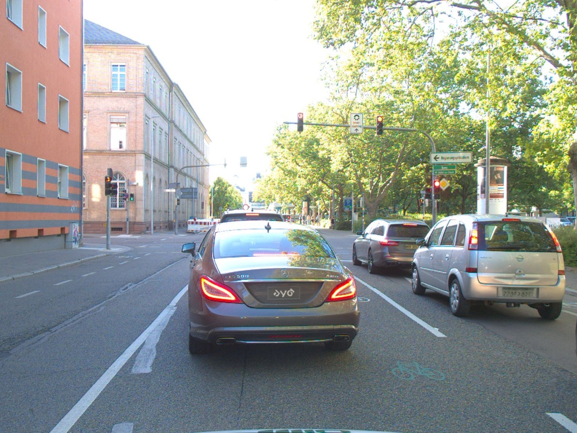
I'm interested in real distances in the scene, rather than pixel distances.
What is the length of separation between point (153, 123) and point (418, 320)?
1665 inches

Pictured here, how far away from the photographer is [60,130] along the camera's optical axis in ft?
78.9

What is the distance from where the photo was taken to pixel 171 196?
56268mm

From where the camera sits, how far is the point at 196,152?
3027 inches

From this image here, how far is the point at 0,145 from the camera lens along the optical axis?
60.7 ft

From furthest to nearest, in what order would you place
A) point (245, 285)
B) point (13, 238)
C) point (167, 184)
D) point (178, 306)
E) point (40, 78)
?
point (167, 184) → point (40, 78) → point (13, 238) → point (178, 306) → point (245, 285)

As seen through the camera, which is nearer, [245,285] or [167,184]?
[245,285]

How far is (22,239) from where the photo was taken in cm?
2072

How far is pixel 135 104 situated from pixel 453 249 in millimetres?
37908

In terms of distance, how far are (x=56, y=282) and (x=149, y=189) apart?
3347 centimetres

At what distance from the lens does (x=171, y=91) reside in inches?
2215

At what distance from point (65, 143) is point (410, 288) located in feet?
57.7

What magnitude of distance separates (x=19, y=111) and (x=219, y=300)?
17259 millimetres

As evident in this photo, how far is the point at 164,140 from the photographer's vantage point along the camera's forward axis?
176ft

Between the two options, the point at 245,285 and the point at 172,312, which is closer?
the point at 245,285

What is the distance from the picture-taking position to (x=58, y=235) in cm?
2486

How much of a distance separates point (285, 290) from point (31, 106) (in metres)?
18.4

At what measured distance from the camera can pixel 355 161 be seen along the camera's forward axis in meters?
55.0

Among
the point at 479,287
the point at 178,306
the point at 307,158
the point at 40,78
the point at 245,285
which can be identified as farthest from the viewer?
the point at 307,158

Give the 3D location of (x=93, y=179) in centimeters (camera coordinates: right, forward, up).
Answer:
(-1471, 4366, 264)

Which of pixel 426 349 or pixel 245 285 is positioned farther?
pixel 426 349

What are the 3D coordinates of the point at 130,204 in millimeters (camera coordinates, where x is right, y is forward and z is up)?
(-11963, 43845, 848)

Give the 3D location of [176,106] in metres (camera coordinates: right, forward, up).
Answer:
(-11.45, 59.33, 10.72)
